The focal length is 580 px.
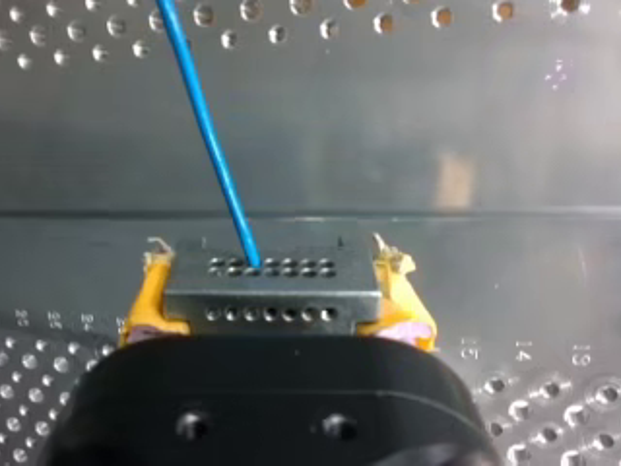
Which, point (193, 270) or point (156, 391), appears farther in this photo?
point (193, 270)

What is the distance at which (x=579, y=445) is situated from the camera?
235 millimetres

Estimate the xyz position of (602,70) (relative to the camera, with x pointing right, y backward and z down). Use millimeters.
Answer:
(96, -201, -54)

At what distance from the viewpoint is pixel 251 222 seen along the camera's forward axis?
9.71 inches

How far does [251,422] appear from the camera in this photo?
0.073 meters

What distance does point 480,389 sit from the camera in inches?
9.42

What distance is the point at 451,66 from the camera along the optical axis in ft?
0.695

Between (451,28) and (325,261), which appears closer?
(325,261)

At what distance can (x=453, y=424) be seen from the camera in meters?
0.076

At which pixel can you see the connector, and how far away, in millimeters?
(268, 286), 115 millimeters

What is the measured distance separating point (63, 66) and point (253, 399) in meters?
0.223

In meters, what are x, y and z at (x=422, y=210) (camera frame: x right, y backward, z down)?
(0.043, -0.227, -0.009)

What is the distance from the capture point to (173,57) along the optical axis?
0.237m

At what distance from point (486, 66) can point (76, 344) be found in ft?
0.748

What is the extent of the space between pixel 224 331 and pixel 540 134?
0.478 ft

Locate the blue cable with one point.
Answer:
[210, 136]

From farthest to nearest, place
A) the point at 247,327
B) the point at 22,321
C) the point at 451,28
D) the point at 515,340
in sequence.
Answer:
the point at 22,321 > the point at 515,340 > the point at 451,28 > the point at 247,327

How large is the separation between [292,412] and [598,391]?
193 mm

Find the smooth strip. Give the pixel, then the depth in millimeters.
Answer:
(491, 117), 213 millimeters

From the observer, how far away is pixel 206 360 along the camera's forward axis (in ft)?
0.272
